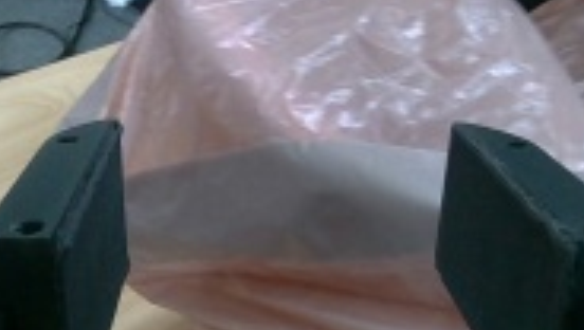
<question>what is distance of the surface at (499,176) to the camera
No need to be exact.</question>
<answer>In this image, the depth of the surface at (499,176) is roughly 9 cm.</answer>
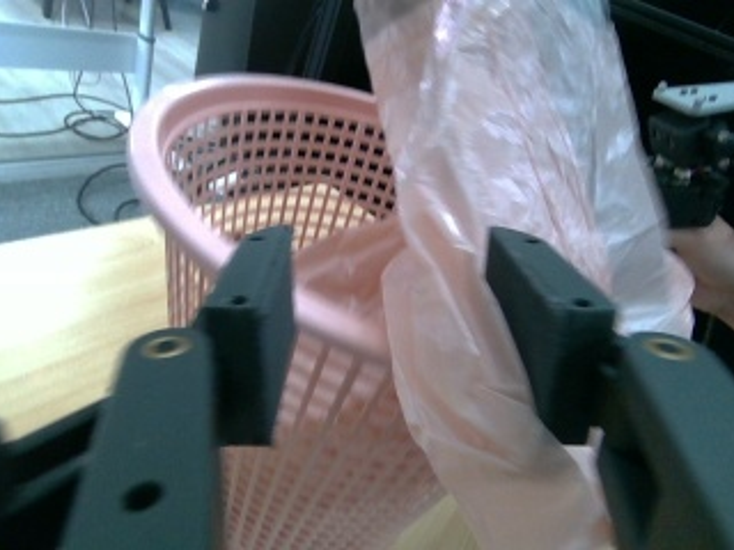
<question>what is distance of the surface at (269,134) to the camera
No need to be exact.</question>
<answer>In this image, the depth of the surface at (269,134) is roughly 32 cm.</answer>
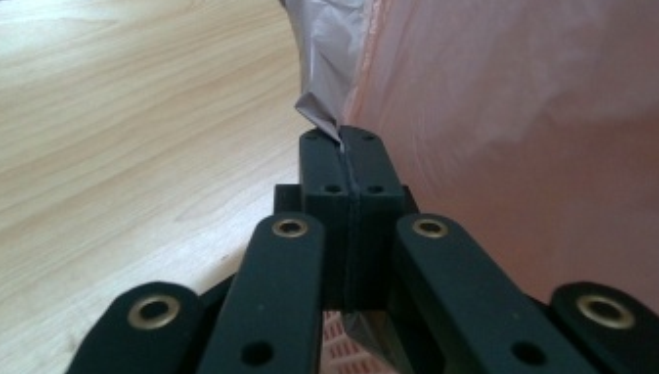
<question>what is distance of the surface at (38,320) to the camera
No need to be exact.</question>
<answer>In this image, the depth of the surface at (38,320) is roughly 21 cm.</answer>
